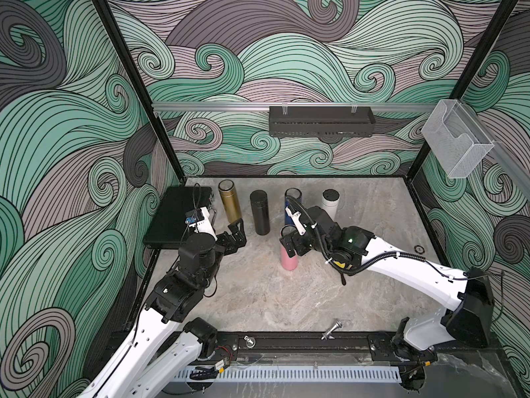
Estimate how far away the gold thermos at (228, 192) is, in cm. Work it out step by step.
Real size ≈ 10.9 cm
Opposite edges: (223, 179), (232, 205)
Size in the image = sqrt((232 - 223)^2 + (205 - 179)^2) = 28 px
Focal length ≈ 240 px
Distance from the camera = focal length * real size / size in the image = 240 * 10.9 / 28 = 93.4 cm
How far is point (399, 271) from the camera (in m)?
0.475
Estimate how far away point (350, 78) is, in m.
0.904
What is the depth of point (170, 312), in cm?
45.4
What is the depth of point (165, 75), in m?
0.896
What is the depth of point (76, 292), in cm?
65.5
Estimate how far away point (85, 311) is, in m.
0.682
